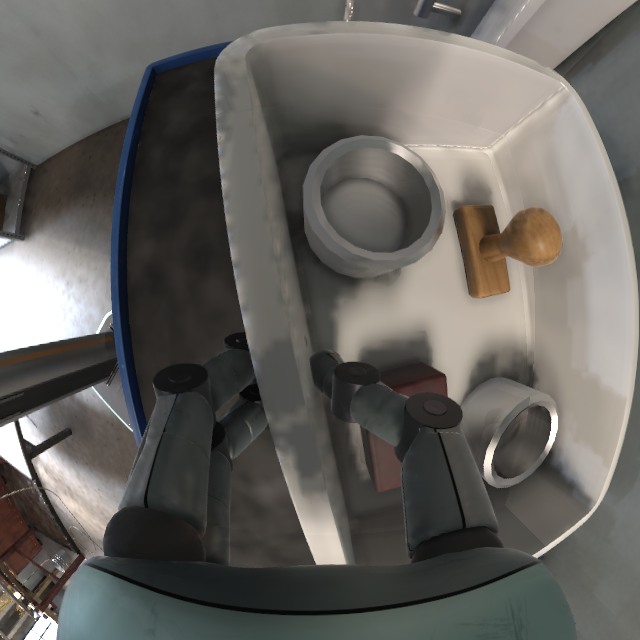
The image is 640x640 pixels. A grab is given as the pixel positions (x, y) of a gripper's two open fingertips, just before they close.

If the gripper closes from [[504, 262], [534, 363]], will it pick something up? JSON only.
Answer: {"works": false, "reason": "finger_hits_object"}

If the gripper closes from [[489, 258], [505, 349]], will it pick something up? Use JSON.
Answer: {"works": false, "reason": "finger_hits_object"}

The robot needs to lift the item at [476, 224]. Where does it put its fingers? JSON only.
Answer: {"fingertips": [[509, 184], [518, 305]]}

